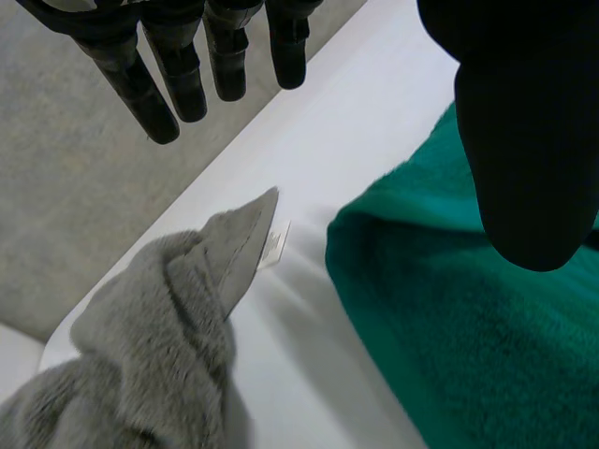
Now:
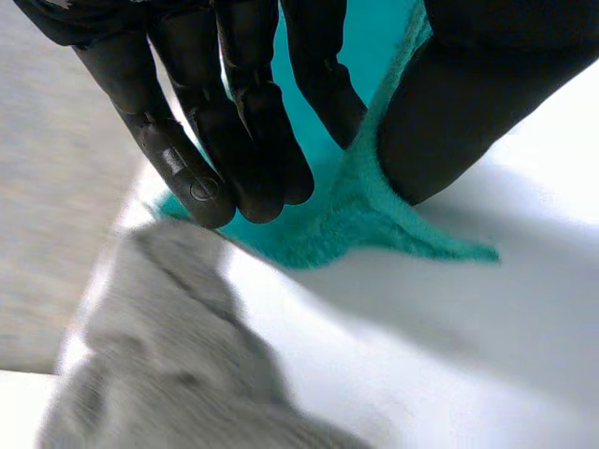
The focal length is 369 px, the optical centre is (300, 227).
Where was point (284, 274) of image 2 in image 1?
[293, 348]
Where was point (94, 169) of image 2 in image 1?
[153, 164]
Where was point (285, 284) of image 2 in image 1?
[291, 361]
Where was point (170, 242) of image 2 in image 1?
[192, 269]
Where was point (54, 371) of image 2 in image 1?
[45, 341]
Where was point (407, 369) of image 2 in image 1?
out of view
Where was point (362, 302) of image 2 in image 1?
[367, 422]
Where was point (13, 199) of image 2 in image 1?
[73, 169]
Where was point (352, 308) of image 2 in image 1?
[354, 423]
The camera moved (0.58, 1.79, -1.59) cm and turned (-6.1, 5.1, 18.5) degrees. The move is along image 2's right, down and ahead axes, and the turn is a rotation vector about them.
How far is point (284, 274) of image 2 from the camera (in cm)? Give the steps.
Match in image 1: (293, 348)
Lens distortion: small
With the camera's turn undone = (293, 348) rotated by (6.1, -5.1, -18.5) degrees = (293, 308)
Disparity in y = 308 - 274 = 34 px
Pixels from centre = 308 - 227 = 81 px
Depth = (focal length × move down - pixels from centre × move ahead) / disparity = (369 × 1.79 - 81 × (-1.59)) / 34 = (660.51 - (-128.79)) / 34 = 789.3 / 34 = 23.2 cm
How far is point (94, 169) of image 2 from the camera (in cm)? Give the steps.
Match in image 1: (153, 164)
Lens distortion: small
With the camera's turn undone = (153, 164) rotated by (6.1, -5.1, -18.5) degrees = (91, 179)
Disparity in y = 179 - 169 = 10 px
Pixels from centre = 179 - 227 = -48 px
Depth = (focal length × move down - pixels from centre × move ahead) / disparity = (369 × 1.79 - (-48) × (-1.59)) / 10 = (660.51 - 76.32) / 10 = 584.19 / 10 = 58.4 cm
